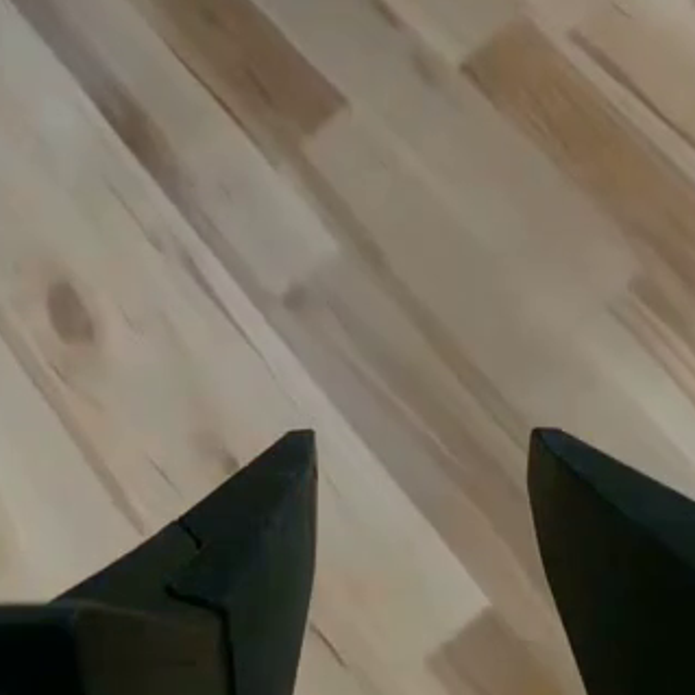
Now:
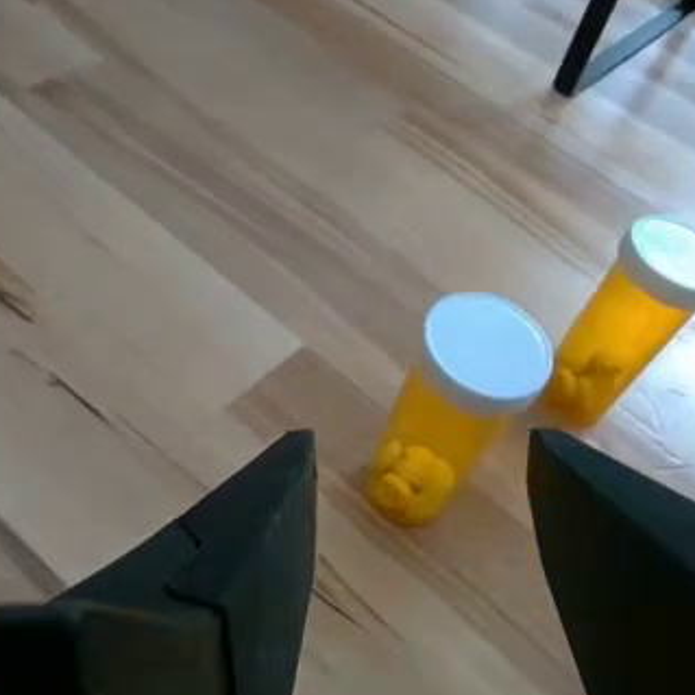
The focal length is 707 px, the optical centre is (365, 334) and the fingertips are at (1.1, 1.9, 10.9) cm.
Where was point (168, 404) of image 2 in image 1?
[386, 653]
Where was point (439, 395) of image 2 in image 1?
out of view
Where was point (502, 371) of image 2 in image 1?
out of view
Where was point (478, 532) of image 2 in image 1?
out of view
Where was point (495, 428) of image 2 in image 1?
out of view
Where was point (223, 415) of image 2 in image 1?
[423, 666]
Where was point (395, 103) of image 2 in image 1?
[630, 263]
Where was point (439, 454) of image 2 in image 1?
out of view
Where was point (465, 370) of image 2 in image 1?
out of view
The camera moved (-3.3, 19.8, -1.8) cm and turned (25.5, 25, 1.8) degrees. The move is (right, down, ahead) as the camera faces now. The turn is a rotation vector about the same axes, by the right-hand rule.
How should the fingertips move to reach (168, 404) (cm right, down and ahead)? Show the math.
Match in image 1: (386, 653)
Lens distortion: small
Corrected for the turn = (386, 653) rotated by (-25.5, -25, -1.8) degrees = (12, 1255)
Disparity in y = 1255 - 404 = 851 px
Pixels from centre = 1255 - 334 = 921 px
Depth = (focal length * move down - pixels from centre * move ahead) / disparity = (707 * 19.8 - 921 * (-1.8)) / 851 = (13998.6 - (-1657.8)) / 851 = 15656.4 / 851 = 18.4 cm
Right of the camera = (x - centre x) * depth / focal length = (168 - 365) * 18.4 / 707 = -5.1 cm
Down from the camera = (y - centre y) * depth / focal length = (404 - 334) * 18.4 / 707 = 1.8 cm
From the fingertips = (right, down, depth) - fingertips = (-5.1, 1.8, 18.4) - (1.1, 1.9, 10.9) = (-6.2, -0.1, 7.5) cm
Between the fingers? no
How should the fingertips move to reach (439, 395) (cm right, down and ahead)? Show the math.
Match in image 1: out of view, so can't triangulate
Depth by eye: about 13.5 cm
Right of the camera = (x - centre x) * depth / focal length = (439 - 365) * 13.5 / 707 = 1.4 cm
Down from the camera = (y - centre y) * depth / focal length = (395 - 334) * 13.5 / 707 = 1.2 cm
From the fingertips = (right, down, depth) - fingertips = (1.4, 1.2, 13.5) - (1.1, 1.9, 10.9) = (0.3, -0.7, 2.6) cm
Between the fingers? no
